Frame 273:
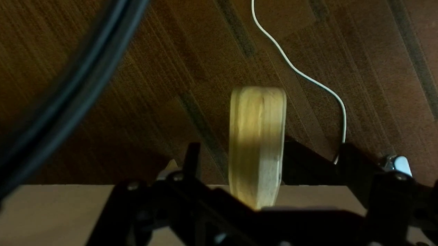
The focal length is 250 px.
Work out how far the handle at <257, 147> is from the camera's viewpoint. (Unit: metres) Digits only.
0.154
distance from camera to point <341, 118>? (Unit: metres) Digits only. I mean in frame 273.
1.053
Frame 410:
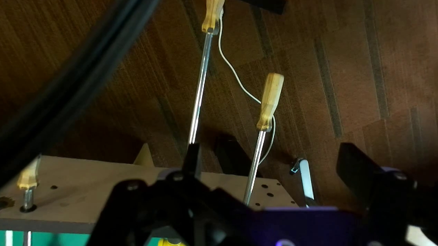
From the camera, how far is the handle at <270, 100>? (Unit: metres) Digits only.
0.516
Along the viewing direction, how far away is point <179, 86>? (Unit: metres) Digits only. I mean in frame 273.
0.975
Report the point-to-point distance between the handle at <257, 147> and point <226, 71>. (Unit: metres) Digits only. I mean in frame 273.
0.856
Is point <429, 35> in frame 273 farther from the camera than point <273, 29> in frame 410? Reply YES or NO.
NO
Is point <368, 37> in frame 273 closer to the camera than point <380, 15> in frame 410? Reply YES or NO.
YES
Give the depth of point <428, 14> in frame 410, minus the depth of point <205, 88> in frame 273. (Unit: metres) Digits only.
0.475
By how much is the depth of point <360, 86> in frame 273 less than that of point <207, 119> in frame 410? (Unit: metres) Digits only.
0.347
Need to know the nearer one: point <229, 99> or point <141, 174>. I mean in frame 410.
point <141, 174>
